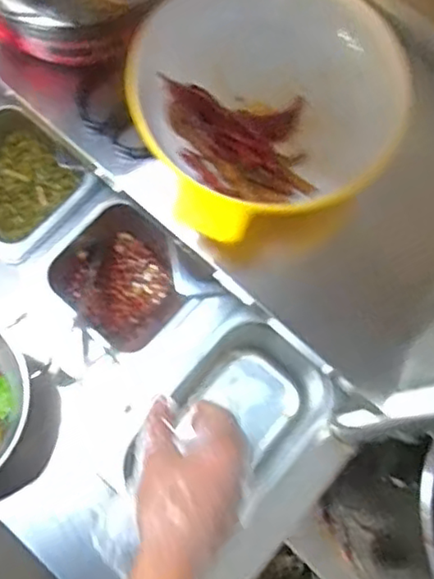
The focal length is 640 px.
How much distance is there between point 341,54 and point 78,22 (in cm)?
21.8

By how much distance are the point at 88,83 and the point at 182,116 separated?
0.461ft

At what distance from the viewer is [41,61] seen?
0.576 meters

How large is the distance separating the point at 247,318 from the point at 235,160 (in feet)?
0.815

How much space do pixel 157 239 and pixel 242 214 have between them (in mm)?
371

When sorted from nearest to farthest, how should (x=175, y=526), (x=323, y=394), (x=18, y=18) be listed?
(x=175, y=526)
(x=18, y=18)
(x=323, y=394)

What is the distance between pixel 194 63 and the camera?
0.523 m

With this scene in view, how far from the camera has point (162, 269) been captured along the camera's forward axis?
0.829 m

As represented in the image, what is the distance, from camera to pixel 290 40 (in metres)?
0.529

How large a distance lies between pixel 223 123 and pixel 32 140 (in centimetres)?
39.4

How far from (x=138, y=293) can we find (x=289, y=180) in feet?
1.136

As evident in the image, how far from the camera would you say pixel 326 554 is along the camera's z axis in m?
1.019

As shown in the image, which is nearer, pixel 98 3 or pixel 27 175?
pixel 98 3

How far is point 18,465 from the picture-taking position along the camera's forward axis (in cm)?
72.5

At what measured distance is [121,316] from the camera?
2.599 feet

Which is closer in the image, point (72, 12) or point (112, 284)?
point (72, 12)

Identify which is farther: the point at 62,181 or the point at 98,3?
the point at 62,181

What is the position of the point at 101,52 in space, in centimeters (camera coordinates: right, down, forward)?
(-10.3, -21.0, 55.9)

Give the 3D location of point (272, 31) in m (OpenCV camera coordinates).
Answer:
(0.045, -0.211, 0.522)

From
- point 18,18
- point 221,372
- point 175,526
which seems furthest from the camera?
point 221,372

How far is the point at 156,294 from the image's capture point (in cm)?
81.7

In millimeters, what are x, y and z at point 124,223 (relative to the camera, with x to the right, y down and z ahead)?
(-119, -85, 808)

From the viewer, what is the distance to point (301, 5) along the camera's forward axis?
0.514 meters
